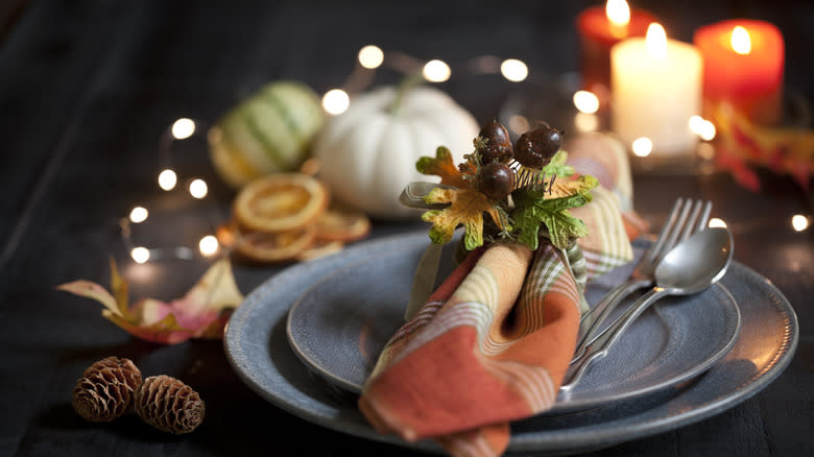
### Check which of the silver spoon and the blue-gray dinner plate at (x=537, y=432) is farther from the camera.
It would be the silver spoon.

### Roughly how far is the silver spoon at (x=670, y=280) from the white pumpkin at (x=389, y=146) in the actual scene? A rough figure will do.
About 26 cm, straight-line.

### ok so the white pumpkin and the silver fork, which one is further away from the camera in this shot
It's the white pumpkin.

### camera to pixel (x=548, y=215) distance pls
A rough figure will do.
I'd estimate 54 cm.

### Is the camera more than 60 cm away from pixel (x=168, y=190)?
Yes.

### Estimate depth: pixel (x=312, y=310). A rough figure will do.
Looks like 58 cm.

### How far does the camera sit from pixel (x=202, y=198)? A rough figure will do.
About 85 cm from the camera.

